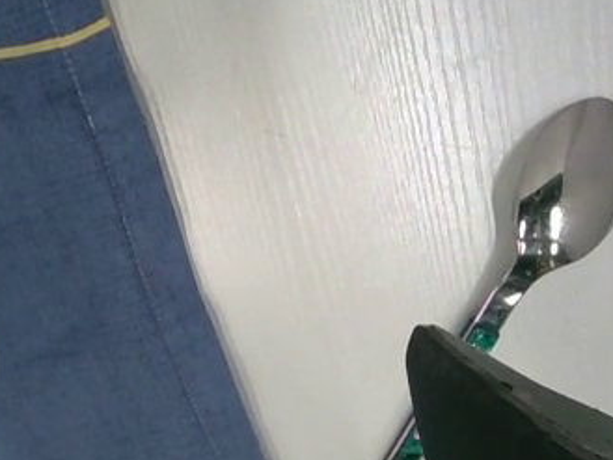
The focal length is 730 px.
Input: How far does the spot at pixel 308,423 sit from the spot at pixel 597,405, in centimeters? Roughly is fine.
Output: 13
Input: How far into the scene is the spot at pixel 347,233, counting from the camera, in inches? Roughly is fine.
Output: 12
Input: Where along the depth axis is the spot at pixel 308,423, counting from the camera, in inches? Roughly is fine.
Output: 13
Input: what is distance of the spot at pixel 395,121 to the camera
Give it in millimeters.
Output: 282
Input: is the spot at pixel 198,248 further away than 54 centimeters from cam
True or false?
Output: False.
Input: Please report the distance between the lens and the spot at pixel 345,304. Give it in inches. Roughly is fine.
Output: 12
